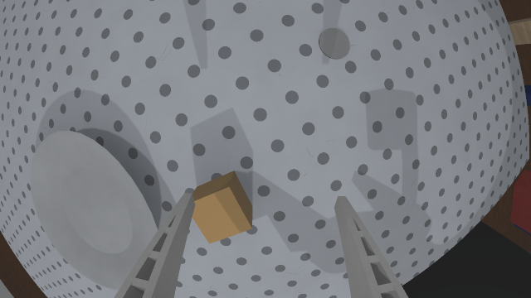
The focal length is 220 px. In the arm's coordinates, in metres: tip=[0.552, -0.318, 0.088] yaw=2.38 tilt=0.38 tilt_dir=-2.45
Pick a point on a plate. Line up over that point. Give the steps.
Plate: pixel (90, 208)
Where the gripper would land: (261, 169)
Error right in the image ≈ -0.157 m
Error up in the image ≈ -0.041 m
Image right, in the arm's axes = (cos(yaw), sin(yaw)) = (cos(2.38), sin(2.38)) = (-0.724, 0.690)
Image up, in the arm's axes = (-sin(yaw), cos(yaw)) = (-0.690, -0.724)
Move = error right × image right + error up × image up = -0.157 × (-0.724, 0.690) + (-0.041) × (-0.690, -0.724) = (0.142, -0.079) m
Goal = tip + move = (0.552, -0.318) + (0.142, -0.079) = (0.694, -0.397) m
Length of the move = √(0.142² + (-0.079)²) = 0.162 m
Lined up already (within 0.02 m)? 0.162 ≥ 0.02, so no
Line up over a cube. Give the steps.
Cube: pixel (221, 208)
Where the gripper would land: (261, 169)
Error right in the image ≈ -0.024 m
Error up in the image ≈ -0.015 m
Image right, in the arm's axes = (cos(yaw), sin(yaw)) = (cos(2.38), sin(2.38)) = (-0.724, 0.690)
Image up, in the arm's axes = (-sin(yaw), cos(yaw)) = (-0.690, -0.724)
Move = error right × image right + error up × image up = -0.024 × (-0.724, 0.690) + (-0.015) × (-0.690, -0.724) = (0.028, -0.006) m
Goal = tip + move = (0.552, -0.318) + (0.028, -0.006) = (0.580, -0.324) m
Length of the move = √(0.028² + (-0.006)²) = 0.029 m
Lined up already (within 0.02 m)? 0.029 ≥ 0.02, so no
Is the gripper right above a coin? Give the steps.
Coin: pixel (333, 43)
Where the gripper would land: (261, 169)
Error right in the image ≈ 0.050 m
Error up in the image ≈ 0.091 m
Image right, in the arm's axes = (cos(yaw), sin(yaw)) = (cos(2.38), sin(2.38)) = (-0.724, 0.690)
Image up, in the arm's axes = (-sin(yaw), cos(yaw)) = (-0.690, -0.724)
Move = error right × image right + error up × image up = 0.050 × (-0.724, 0.690) + 0.091 × (-0.690, -0.724) = (-0.099, -0.031) m
Goal = tip + move = (0.552, -0.318) + (-0.099, -0.031) = (0.453, -0.349) m
Length of the move = √((-0.099)² + (-0.031)²) = 0.104 m
Lined up (within 0.02 m)? 0.104 ≥ 0.02, so no
